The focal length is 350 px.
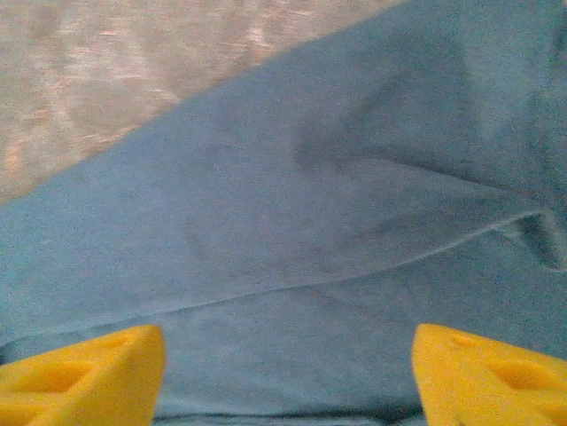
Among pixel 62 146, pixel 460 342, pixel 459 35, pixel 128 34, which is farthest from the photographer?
pixel 62 146

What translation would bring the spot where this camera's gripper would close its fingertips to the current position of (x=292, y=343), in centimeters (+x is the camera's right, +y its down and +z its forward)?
(0.2, 3.1, 7.9)

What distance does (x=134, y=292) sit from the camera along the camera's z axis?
21.0cm

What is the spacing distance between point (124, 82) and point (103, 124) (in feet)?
0.094

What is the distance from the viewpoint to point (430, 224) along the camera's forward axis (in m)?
0.136

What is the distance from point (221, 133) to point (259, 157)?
2.3 centimetres

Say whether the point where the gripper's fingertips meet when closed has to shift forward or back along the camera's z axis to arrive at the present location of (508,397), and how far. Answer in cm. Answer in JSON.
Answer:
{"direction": "back", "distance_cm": 3.5}

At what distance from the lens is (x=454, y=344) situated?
0.077 metres

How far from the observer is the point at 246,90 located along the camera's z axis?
155mm

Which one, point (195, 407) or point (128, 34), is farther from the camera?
point (195, 407)

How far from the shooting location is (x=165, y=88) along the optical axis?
17.2cm

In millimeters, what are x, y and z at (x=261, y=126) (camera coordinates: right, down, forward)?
(-11, -37, 155)

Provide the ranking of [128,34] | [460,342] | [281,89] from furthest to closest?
[128,34] → [281,89] → [460,342]

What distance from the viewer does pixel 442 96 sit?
125 mm

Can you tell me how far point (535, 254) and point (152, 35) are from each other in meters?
0.191

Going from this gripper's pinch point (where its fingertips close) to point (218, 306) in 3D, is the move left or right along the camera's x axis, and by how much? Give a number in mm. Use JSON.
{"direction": "left", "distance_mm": 37}

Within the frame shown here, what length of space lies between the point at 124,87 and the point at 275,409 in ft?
0.623

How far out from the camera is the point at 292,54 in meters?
0.143

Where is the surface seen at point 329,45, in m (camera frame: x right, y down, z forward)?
(0.017, -0.065, 0.137)

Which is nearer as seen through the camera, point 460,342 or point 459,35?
point 460,342

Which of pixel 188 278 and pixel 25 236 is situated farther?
pixel 25 236

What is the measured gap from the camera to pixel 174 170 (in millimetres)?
180

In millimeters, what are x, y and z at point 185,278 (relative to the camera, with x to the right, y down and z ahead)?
(-56, 38, 192)

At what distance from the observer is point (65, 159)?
0.212 m

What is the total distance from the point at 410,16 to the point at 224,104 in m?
0.085

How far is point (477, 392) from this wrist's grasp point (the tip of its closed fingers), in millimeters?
46

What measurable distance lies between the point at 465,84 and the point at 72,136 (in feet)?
0.685
